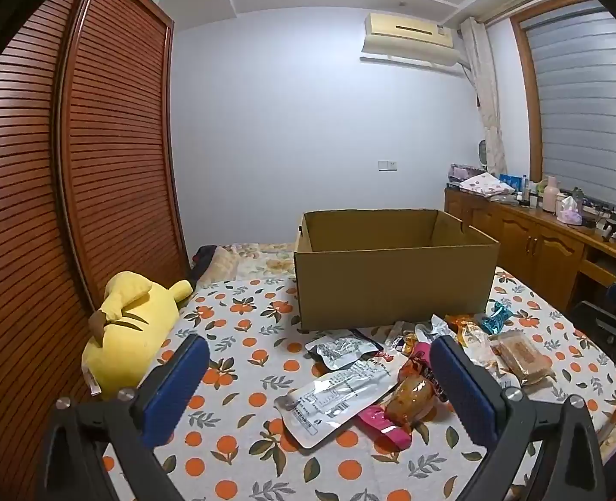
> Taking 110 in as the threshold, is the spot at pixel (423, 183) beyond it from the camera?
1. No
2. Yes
1
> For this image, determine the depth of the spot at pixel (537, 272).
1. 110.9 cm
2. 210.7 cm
1
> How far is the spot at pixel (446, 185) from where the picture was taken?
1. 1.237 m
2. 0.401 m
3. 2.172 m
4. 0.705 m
3
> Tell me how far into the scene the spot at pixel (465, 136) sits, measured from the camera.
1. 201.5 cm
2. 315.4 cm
1
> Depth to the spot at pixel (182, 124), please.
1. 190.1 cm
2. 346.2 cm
1
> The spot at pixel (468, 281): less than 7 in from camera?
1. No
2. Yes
1
